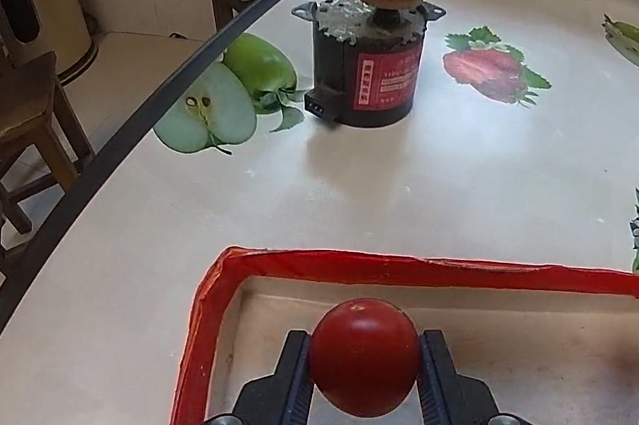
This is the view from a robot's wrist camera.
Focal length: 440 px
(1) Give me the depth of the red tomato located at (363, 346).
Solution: The camera is 10.4 centimeters from the red tomato located at (363, 346).
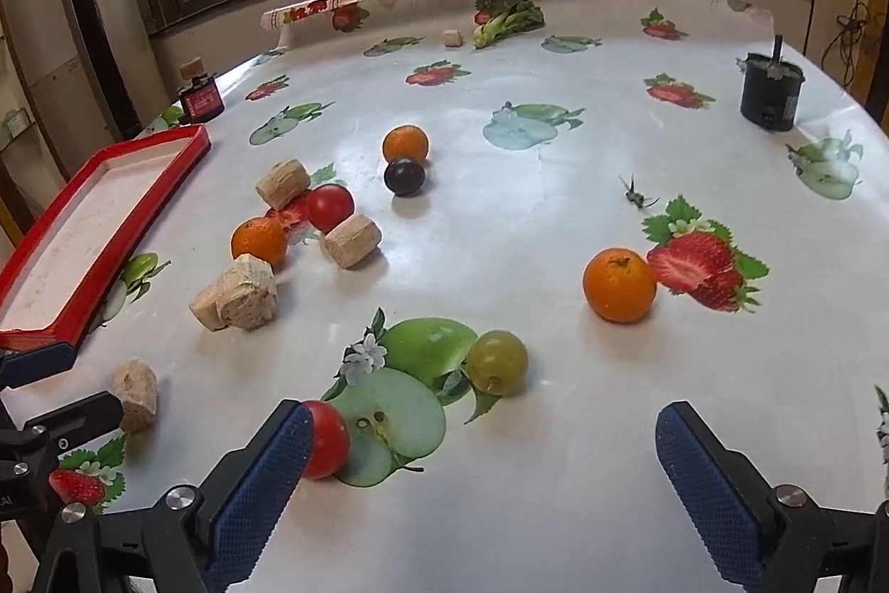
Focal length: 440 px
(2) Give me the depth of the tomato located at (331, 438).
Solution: The camera is 15.1 centimeters from the tomato located at (331, 438).
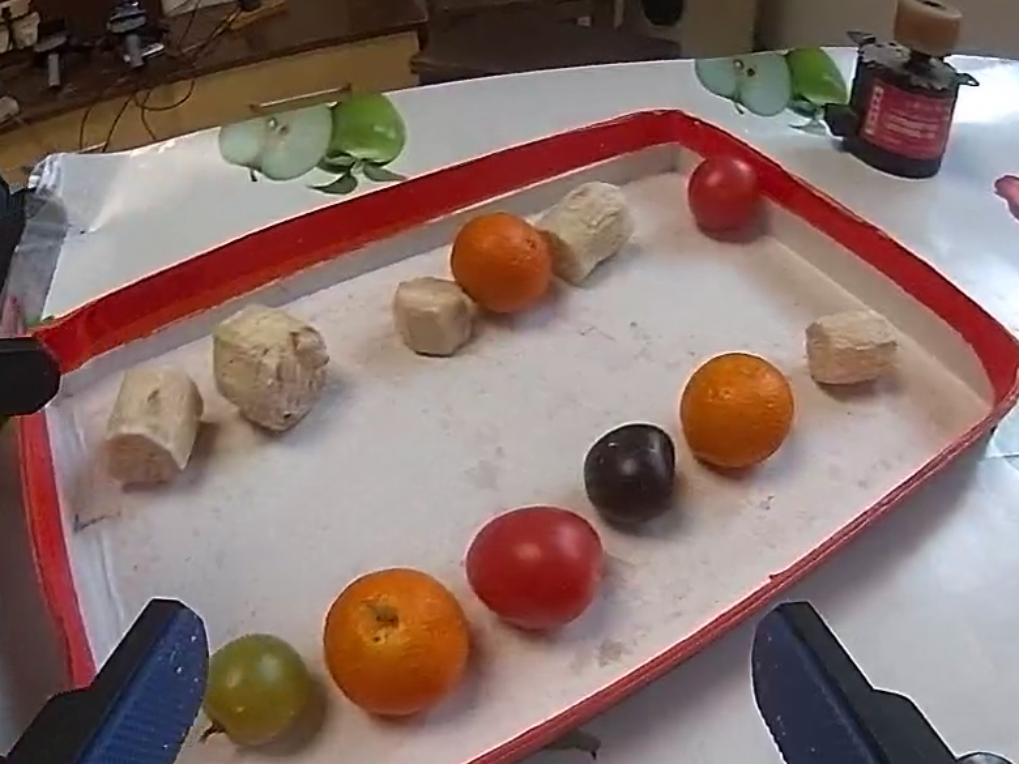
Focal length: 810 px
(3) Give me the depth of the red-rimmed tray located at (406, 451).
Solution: The camera is 24.8 centimeters from the red-rimmed tray located at (406, 451).
